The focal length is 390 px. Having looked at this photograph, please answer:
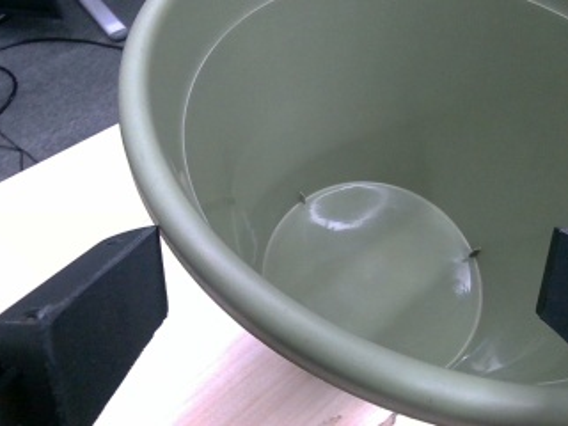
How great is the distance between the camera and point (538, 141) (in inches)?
7.18

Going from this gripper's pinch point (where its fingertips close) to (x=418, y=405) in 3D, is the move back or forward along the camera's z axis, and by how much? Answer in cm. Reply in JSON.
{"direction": "back", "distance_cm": 4.0}

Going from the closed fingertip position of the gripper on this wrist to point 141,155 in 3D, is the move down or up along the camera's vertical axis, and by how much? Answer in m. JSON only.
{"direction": "up", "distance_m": 0.023}

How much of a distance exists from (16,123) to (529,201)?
5.028ft

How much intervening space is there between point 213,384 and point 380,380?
0.209 m

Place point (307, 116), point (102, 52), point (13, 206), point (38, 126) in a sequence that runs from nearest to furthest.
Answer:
point (307, 116) < point (13, 206) < point (38, 126) < point (102, 52)

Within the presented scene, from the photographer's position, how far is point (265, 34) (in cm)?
18.0

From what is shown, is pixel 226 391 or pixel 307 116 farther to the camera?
pixel 226 391

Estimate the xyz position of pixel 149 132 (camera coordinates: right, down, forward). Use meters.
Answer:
(-0.036, -0.022, 0.108)

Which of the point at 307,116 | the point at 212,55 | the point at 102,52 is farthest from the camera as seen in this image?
the point at 102,52

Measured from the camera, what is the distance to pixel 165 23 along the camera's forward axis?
5.51 inches

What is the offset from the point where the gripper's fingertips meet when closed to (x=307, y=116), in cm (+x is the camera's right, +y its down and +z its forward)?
(-0.7, -5.8, 8.8)

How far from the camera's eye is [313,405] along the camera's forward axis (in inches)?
9.68

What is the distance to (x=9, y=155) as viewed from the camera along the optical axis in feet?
4.119

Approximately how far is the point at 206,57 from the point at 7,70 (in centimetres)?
165.7

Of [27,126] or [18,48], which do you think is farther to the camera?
[18,48]

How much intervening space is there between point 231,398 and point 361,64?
8.53 inches

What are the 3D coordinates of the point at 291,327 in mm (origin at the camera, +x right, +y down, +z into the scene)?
(2, 24, 80)

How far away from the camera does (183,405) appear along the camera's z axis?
25.1cm

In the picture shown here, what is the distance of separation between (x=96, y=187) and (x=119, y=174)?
21mm

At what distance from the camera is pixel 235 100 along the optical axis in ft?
0.588

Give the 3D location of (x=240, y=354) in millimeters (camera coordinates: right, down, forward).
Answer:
(-29, 96, 265)

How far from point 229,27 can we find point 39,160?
4.236 ft

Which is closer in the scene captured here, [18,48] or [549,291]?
[549,291]

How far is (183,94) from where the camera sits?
0.508 ft

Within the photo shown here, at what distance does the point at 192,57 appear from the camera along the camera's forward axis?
160mm

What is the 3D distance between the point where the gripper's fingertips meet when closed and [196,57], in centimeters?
10.4
